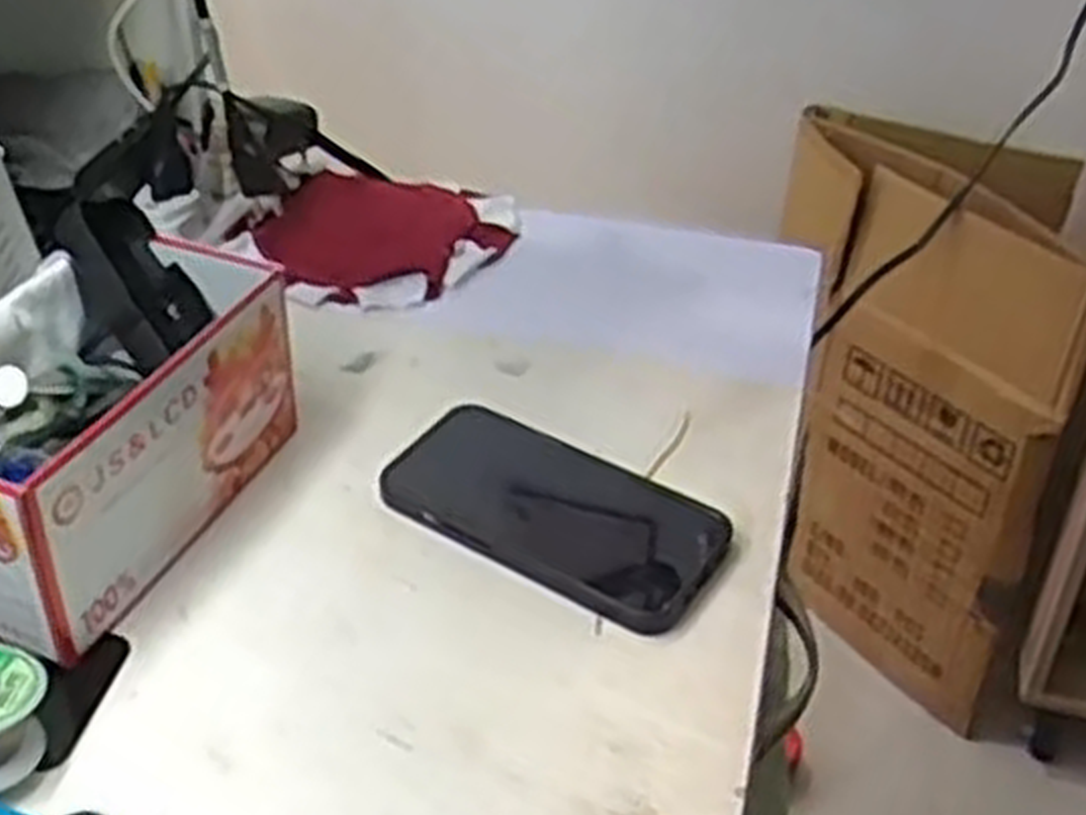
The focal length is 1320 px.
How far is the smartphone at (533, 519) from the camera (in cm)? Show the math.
Edge pixels: (413, 441), (706, 587)
True span parallel to the image plane ≈ 14.8 cm
Apparent span = √((706 − 413)² + (587 − 441)²) = 327 px
Depth = focal length × true span / apparent span = 1320 × 14.8 / 327 = 59.7 cm
